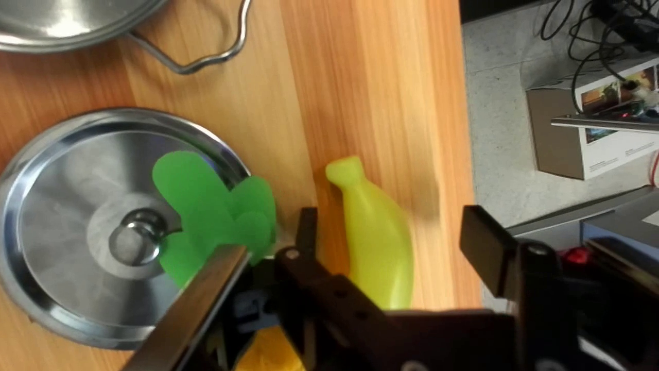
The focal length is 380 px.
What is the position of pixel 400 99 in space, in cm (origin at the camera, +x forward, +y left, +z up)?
(17.0, -3.2, 3.9)

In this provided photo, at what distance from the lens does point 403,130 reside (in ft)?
0.57

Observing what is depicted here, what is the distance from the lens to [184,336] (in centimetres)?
8.8

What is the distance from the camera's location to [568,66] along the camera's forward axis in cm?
88.5

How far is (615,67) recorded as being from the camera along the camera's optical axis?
81.2cm

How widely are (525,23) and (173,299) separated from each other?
95.3 cm

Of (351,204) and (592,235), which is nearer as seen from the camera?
(351,204)

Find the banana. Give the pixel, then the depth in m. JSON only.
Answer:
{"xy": [378, 234], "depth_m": 0.158}

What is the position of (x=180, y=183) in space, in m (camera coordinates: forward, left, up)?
(0.142, 0.056, 0.001)

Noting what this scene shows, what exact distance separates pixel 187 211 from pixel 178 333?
62 millimetres

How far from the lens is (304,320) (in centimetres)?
8.8

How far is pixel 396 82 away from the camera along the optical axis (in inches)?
6.60

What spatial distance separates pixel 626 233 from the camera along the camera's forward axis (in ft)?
2.91

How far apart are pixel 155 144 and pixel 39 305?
0.07 metres

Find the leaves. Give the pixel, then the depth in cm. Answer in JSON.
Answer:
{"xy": [221, 219], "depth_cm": 14.3}

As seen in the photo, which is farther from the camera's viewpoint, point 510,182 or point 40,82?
point 510,182

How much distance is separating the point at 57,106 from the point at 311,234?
0.343 feet

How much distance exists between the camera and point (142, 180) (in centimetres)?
14.6

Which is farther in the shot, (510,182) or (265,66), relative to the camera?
(510,182)
